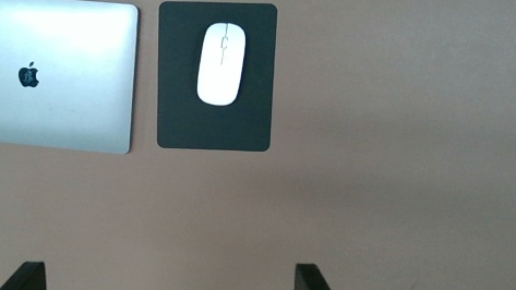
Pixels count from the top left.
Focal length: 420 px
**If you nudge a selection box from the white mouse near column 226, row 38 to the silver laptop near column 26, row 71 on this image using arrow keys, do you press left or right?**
Left

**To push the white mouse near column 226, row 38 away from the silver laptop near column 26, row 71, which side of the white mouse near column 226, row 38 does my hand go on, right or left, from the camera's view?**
Left

